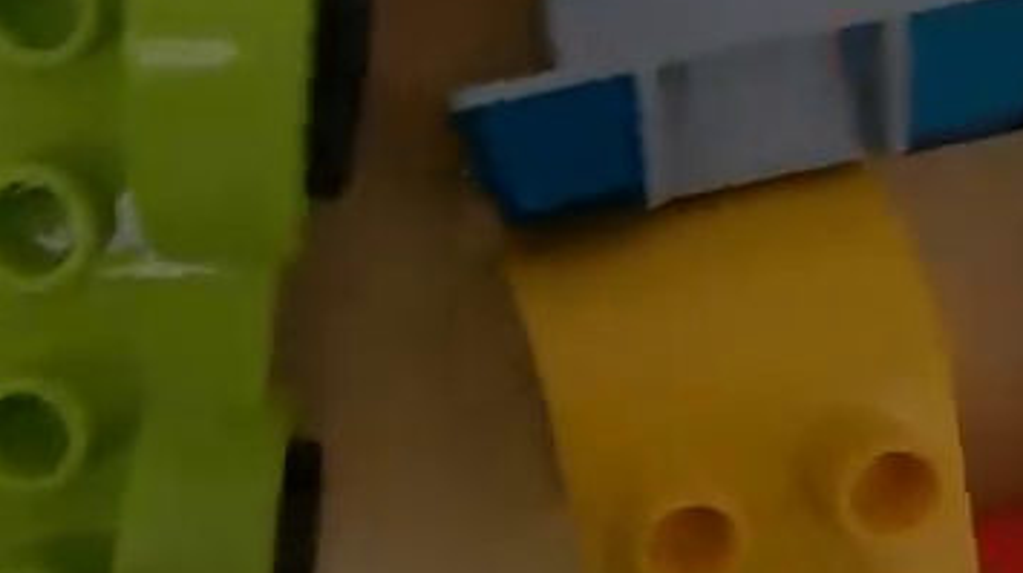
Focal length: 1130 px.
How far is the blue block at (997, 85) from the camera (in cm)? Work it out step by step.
Physical span ≈ 1.1 cm
Opposite edges: (981, 2), (1006, 132)
Span in pixels = √((1006 − 981)² + (132 − 2)²) = 132 px
Distance from the camera = focal length × physical span ÷ span in pixels = 1130 × 1.1 ÷ 132 = 9.4 cm
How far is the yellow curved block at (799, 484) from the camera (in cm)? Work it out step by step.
Physical span ≈ 3.0 cm
Opposite edges: (584, 540), (958, 444)
Span in pixels = √((958 − 584)² + (540 − 444)²) = 386 px
Distance from the camera = focal length × physical span ÷ span in pixels = 1130 × 3.0 ÷ 386 = 8.8 cm
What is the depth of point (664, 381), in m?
0.089
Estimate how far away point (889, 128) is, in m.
0.088
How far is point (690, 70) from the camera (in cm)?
8.6
